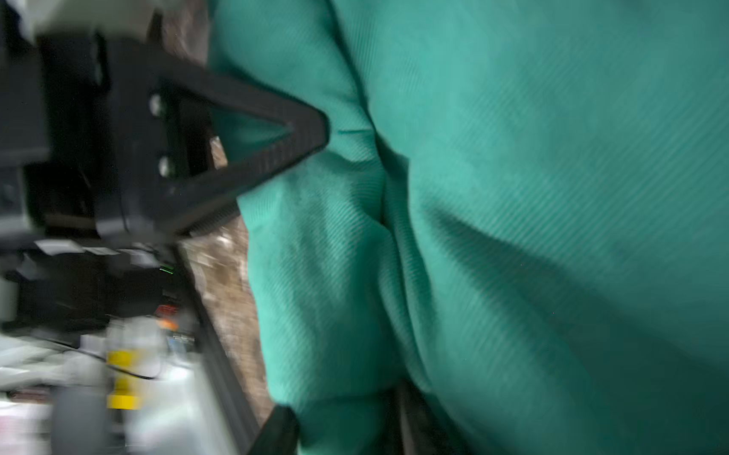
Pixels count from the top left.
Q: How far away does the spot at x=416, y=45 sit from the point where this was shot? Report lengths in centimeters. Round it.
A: In this image, the depth of the spot at x=416, y=45 is roughly 9 cm.
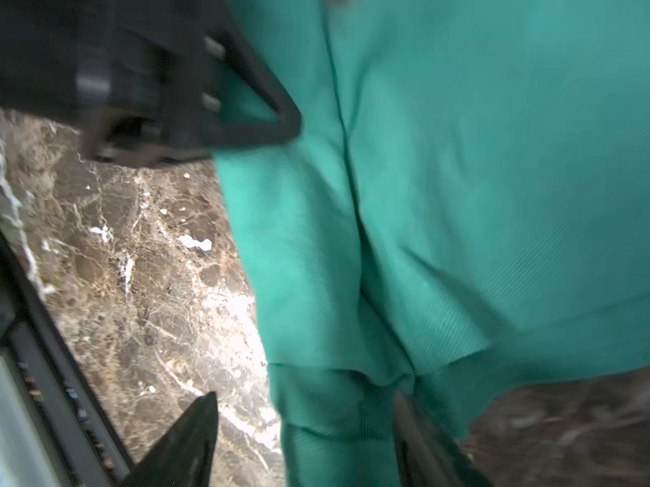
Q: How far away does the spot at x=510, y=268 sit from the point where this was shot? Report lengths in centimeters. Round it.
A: In this image, the depth of the spot at x=510, y=268 is roughly 13 cm.
